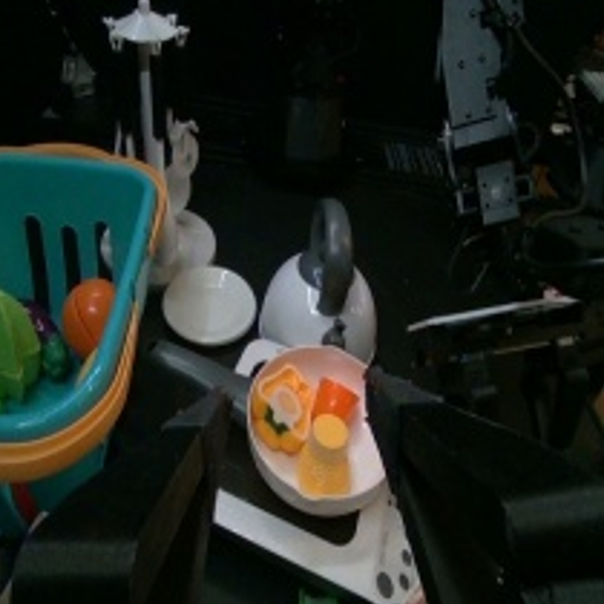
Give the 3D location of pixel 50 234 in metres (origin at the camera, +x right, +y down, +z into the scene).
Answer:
(-0.193, -0.039, 0.339)

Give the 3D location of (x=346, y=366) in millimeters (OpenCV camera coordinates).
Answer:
(29, 32, 298)

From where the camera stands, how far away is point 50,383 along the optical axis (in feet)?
1.03

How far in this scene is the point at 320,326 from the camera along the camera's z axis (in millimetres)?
328

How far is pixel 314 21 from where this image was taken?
566 millimetres

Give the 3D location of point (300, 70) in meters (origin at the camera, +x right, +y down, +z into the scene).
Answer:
(-0.002, -0.212, 0.560)

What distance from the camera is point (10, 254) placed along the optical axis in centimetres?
33.3

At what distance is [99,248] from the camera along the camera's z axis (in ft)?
1.14

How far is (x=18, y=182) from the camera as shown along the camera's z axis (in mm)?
324

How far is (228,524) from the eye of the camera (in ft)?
0.81

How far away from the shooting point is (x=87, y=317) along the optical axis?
31.4 cm

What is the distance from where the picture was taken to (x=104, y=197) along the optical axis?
13.12 inches
